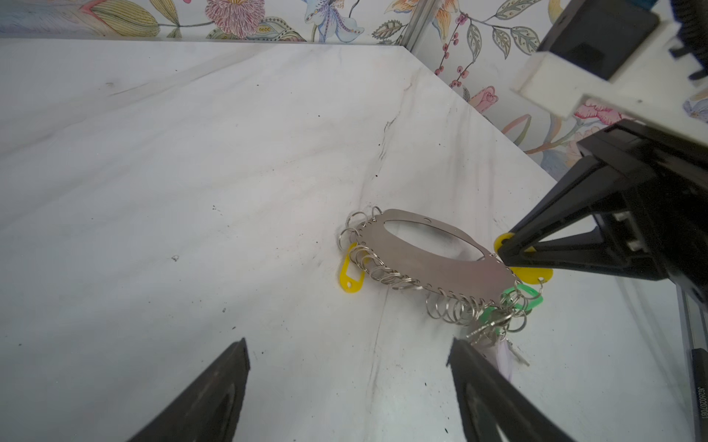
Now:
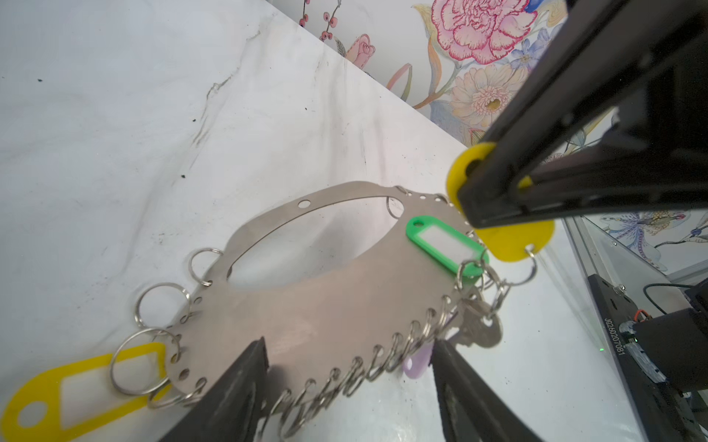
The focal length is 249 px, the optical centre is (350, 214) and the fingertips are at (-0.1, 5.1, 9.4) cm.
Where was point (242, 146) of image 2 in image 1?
[402, 164]
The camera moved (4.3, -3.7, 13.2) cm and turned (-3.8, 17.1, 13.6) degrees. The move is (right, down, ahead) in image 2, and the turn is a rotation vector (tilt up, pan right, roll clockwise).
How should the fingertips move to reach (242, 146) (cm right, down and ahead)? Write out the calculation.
Same point in image 1: (402, 164)
Lens distortion: small
Without the rotation = (402, 164) rotated by (3.8, -17.1, -13.6) degrees = (313, 145)
Parallax in x = 313 - 242 = 71 px
Pixels from centre = 313 - 350 = -37 px
Depth = (focal length * move right - pixels from centre * move ahead) / parallax = (249 * 4.3 - (-37) * 13.2) / 71 = (1070.7 - (-488.4)) / 71 = 1559.1 / 71 = 22.0 cm
Right of the camera: about -9.6 cm
Down from the camera: about -5.7 cm
From the fingertips = (right, down, depth) - fingertips = (-9.6, -5.7, 22.0) - (-0.1, 5.1, 9.4) = (-9.5, -10.8, 12.6) cm
Between the fingers? no
